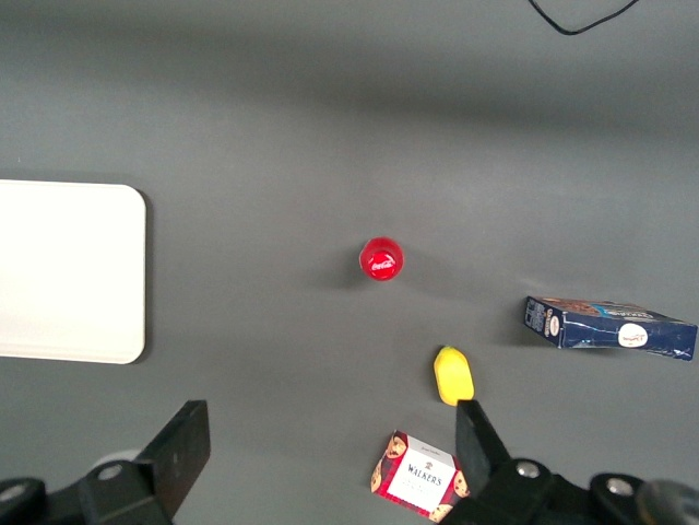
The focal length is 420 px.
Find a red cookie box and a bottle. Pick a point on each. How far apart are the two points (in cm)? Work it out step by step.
Red cookie box: at (416, 476), depth ≈ 58.1 cm
Bottle: at (382, 254), depth ≈ 47.5 cm
Offset across the image ≈ 31.1 cm
Depth offset = 58.1 - 47.5 = 10.6 cm
Distance = √(offset across the image² + depth offset²) = √(31.1² + 10.6²) = 32.9 cm
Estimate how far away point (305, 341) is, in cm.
61.6
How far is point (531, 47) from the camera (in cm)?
57.2
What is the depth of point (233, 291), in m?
0.613
